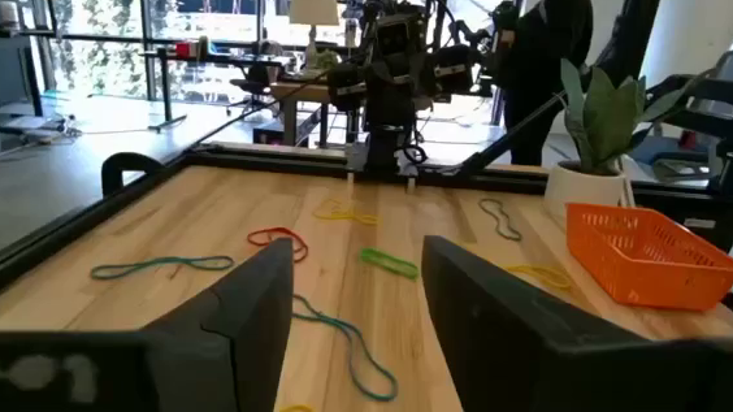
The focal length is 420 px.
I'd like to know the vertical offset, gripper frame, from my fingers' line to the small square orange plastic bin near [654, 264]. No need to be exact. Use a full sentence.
Looking through the wrist camera, the vertical separation between the gripper's forward line and the small square orange plastic bin is 6 in down.
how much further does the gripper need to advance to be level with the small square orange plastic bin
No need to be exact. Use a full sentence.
Looking down the gripper's axis, the fingertips are behind the small square orange plastic bin by 10 in.
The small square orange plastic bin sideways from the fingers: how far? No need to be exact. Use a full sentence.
The left/right displacement of the small square orange plastic bin relative to the tool tip is 12 in right.
